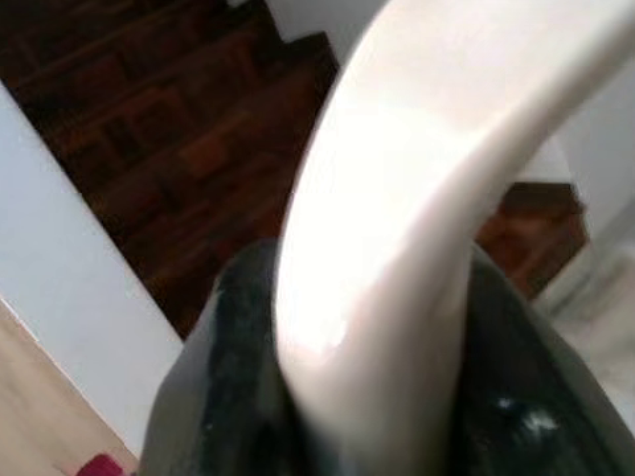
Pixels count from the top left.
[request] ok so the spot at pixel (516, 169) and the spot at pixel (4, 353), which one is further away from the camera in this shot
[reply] The spot at pixel (4, 353).
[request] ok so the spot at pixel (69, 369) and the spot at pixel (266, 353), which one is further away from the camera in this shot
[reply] The spot at pixel (69, 369).
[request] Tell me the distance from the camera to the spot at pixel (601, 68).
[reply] Approx. 7.5 centimetres.
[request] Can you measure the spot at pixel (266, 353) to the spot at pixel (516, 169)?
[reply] Approx. 4.7 centimetres.
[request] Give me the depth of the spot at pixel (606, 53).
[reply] Approx. 7.3 centimetres.
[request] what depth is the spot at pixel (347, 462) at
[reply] Approx. 6.4 centimetres.
